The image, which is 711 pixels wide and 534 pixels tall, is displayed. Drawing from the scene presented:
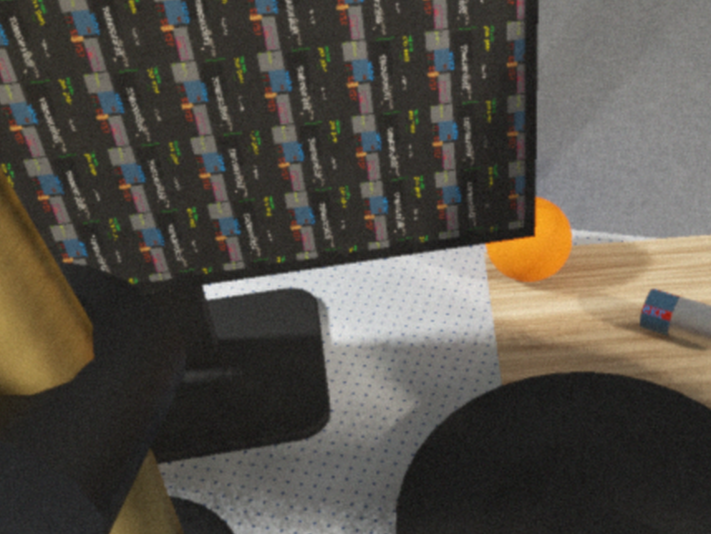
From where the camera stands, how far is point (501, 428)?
71.0 centimetres

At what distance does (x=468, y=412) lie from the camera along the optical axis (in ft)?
2.348

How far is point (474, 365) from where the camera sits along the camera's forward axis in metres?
0.780

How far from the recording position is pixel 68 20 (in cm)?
61.1

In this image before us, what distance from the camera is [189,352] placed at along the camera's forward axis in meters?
0.794

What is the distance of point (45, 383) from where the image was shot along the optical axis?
472 mm

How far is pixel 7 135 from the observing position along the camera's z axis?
653mm

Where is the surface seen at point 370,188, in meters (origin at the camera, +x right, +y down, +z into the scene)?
(0.011, -0.054, 0.704)

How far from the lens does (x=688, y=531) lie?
63.1 cm
